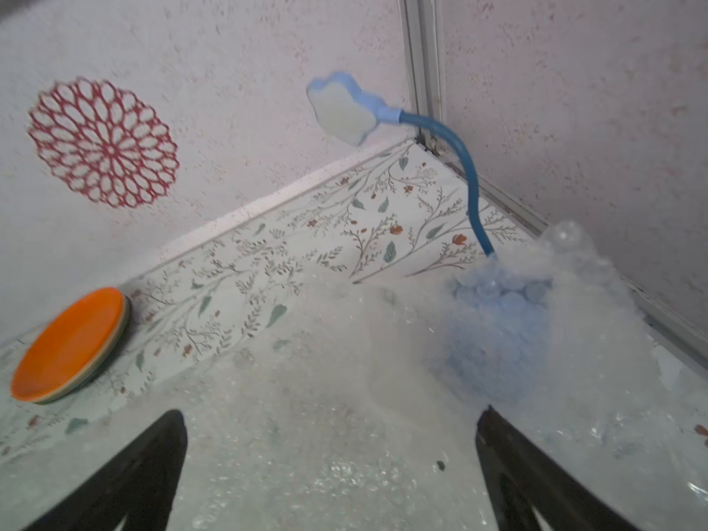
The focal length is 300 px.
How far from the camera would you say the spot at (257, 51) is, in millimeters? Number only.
386

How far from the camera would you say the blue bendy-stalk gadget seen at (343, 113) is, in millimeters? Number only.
191

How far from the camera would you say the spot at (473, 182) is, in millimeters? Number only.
171

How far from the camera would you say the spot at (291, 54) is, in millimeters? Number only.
401

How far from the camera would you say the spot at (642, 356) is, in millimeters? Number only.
226

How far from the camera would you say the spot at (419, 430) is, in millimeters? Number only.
231

